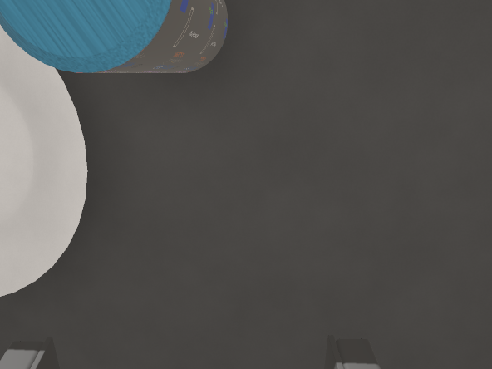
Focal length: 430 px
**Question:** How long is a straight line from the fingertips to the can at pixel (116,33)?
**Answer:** I'd put it at 9 centimeters.

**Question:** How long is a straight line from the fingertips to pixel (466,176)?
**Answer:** I'd put it at 20 centimeters.

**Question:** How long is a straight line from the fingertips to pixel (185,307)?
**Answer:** I'd put it at 18 centimeters.

